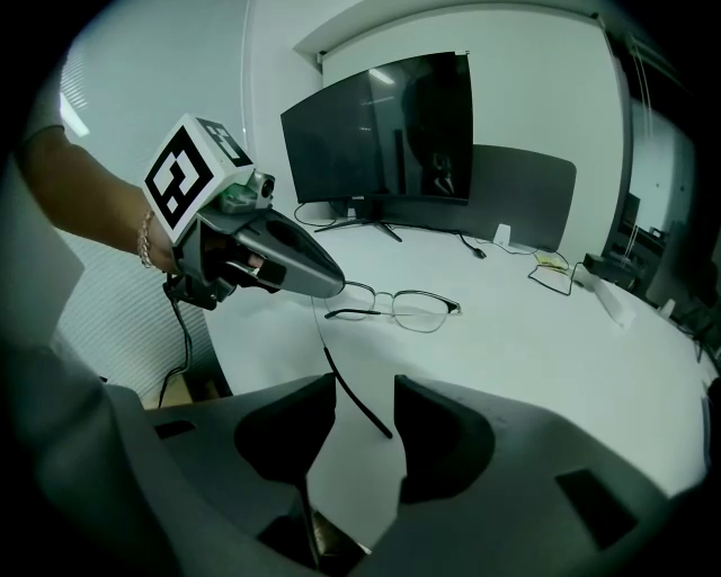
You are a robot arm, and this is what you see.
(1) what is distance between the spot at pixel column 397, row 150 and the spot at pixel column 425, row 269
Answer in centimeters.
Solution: approx 32.5 cm
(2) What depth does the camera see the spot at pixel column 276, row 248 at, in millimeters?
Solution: Estimated at 128 mm.
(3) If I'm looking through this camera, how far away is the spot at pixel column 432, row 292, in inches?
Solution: Estimated at 9.8 in.
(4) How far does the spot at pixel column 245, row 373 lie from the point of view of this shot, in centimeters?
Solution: Maybe 15.5 cm.
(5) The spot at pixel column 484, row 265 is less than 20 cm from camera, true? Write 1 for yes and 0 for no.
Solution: 0
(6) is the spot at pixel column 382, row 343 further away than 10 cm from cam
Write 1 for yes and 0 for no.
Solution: 1
